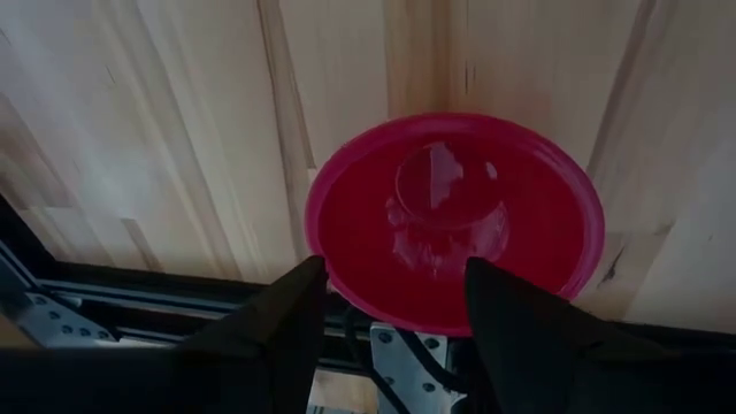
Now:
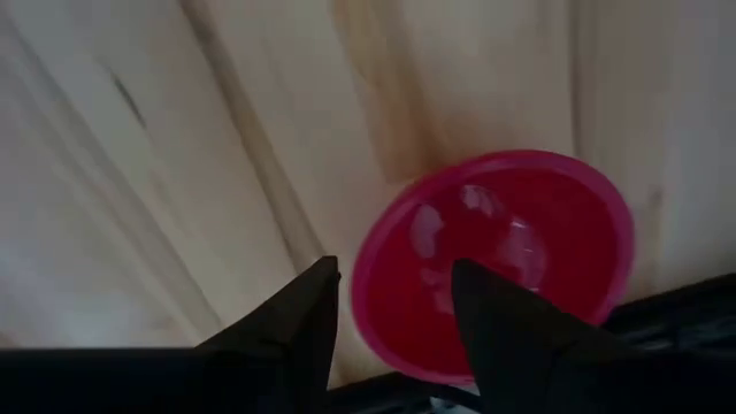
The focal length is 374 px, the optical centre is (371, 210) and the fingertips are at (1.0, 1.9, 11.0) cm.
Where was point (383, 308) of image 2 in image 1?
[335, 227]
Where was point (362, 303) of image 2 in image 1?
[317, 212]
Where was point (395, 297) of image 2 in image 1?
[352, 221]
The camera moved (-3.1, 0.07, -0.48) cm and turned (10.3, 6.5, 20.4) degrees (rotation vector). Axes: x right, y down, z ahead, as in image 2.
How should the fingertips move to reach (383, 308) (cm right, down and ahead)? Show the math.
In image 1: (335, 227)
Lens distortion: small
Corrected for the turn = (335, 227) rotated by (-10.3, -6.5, -20.4) degrees = (312, 315)
Disparity in x = 312 − 383 = -71 px
Pixels from centre = 312 − 371 = -59 px
Depth = (focal length × move right − pixels from centre × move ahead) ÷ disparity = (374 × (-3.1) − (-59) × (-0.48)) ÷ (-71) = (-1159.4 − 28.32) ÷ (-71) = -1187.72 ÷ (-71) = 16.7 cm
Right of the camera = (x − centre x) × depth ÷ focal length = (383 − 371) × 16.7 ÷ 374 = 0.5 cm
Down from the camera = (y − centre y) × depth ÷ focal length = (308 − 210) × 16.7 ÷ 374 = 4.4 cm
From the fingertips = (right, down, depth) − fingertips = (0.5, 4.4, 16.7) − (1.0, 1.9, 11.0) = (-0.5, 2.5, 5.7) cm
Would closing now pinch that exact spot? no
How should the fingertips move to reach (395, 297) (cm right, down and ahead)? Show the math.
In image 1: (352, 221)
Lens distortion: small
Corrected for the turn = (352, 221) rotated by (-10.3, -6.5, -20.4) degrees = (326, 302)
Disparity in x = 326 − 395 = -69 px
Pixels from centre = 326 − 371 = -45 px
Depth = (focal length × move right − pixels from centre × move ahead) ÷ disparity = (374 × (-3.1) − (-45) × (-0.48)) ÷ (-69) = (-1159.4 − 21.6) ÷ (-69) = -1181 ÷ (-69) = 17.1 cm
Right of the camera = (x − centre x) × depth ÷ focal length = (395 − 371) × 17.1 ÷ 374 = 1.1 cm
Down from the camera = (y − centre y) × depth ÷ focal length = (297 − 210) × 17.1 ÷ 374 = 4.0 cm
From the fingertips = (right, down, depth) − fingertips = (1.1, 4.0, 17.1) − (1.0, 1.9, 11.0) = (0.1, 2.1, 6.1) cm
Would closing now pinch that exact spot? no
